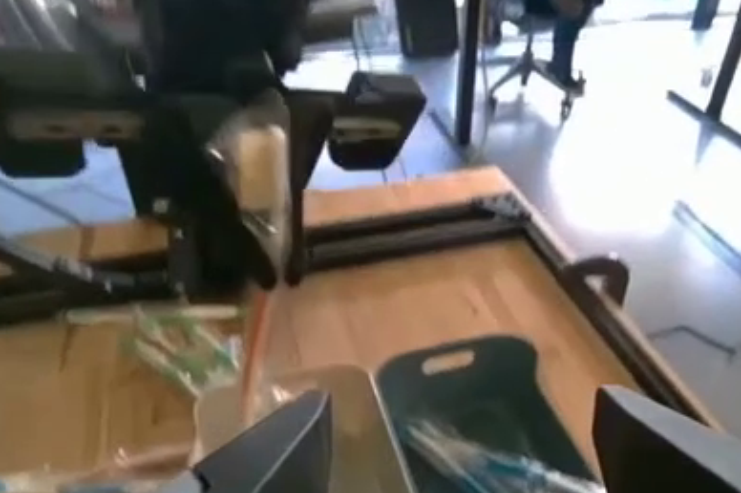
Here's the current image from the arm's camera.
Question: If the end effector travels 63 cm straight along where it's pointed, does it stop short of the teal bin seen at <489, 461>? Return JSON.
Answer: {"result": false}

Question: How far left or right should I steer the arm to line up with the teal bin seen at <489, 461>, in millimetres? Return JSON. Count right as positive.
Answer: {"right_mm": 47}

